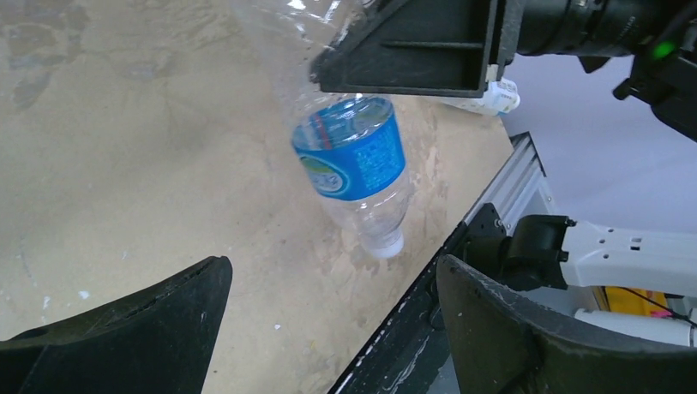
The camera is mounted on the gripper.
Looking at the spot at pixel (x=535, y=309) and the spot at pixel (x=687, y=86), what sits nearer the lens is the spot at pixel (x=535, y=309).
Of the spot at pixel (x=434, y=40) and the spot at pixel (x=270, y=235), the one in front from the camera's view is the spot at pixel (x=434, y=40).
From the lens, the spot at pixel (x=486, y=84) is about 184 millimeters away.
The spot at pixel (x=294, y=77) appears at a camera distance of 189 millimeters.
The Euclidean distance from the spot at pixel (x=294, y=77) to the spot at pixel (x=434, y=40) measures 71 millimeters.
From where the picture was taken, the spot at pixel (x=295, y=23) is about 181 millimeters away.
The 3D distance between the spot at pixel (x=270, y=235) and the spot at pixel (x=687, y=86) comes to 328 millimeters.
